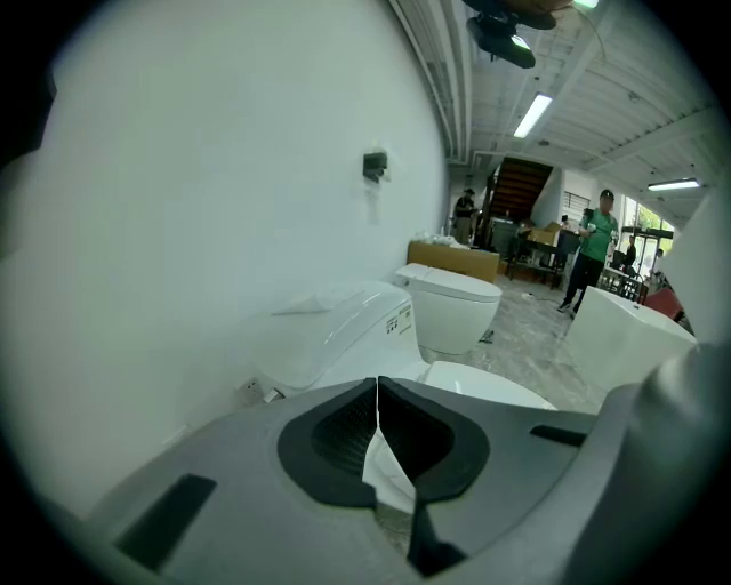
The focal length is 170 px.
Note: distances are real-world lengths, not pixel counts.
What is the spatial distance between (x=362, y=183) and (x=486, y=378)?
869 millimetres

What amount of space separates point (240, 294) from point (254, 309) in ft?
0.194

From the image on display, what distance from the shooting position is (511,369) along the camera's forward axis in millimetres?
913

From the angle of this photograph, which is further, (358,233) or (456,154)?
(456,154)

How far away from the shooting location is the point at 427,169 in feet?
5.697

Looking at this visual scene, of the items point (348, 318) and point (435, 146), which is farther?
point (435, 146)

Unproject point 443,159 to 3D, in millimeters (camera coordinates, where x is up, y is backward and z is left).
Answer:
(2628, -2750, -1431)

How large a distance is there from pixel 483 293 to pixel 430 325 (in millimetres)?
384

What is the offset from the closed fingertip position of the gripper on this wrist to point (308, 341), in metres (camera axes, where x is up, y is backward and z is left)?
(-0.014, -0.123, 0.095)

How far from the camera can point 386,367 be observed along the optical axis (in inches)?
16.13

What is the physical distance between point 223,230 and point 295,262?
0.231 metres

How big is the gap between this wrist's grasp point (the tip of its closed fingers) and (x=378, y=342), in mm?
257

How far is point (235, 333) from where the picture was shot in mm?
369

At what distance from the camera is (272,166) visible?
348 millimetres

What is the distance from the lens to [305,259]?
0.543 m

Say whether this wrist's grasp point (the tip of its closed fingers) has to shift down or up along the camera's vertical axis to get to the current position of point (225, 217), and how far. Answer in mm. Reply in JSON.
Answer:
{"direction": "up", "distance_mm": 216}

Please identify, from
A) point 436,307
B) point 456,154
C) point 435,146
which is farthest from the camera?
point 456,154

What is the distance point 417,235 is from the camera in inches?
63.83

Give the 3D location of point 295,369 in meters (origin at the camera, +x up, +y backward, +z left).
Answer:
(-0.100, -0.206, 0.099)

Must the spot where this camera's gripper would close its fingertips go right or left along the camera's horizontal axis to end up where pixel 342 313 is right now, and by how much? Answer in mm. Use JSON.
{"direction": "left", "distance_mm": 53}

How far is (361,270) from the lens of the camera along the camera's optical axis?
2.911ft

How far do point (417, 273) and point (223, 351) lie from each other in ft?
3.513

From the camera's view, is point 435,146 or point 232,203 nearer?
point 232,203

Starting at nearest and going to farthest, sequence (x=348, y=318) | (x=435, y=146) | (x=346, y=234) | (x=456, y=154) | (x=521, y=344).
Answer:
(x=348, y=318), (x=346, y=234), (x=521, y=344), (x=435, y=146), (x=456, y=154)

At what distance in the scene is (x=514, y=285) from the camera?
2.638 meters

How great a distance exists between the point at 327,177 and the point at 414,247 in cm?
116.1

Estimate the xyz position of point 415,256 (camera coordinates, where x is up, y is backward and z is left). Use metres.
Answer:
(0.341, -1.561, -0.414)
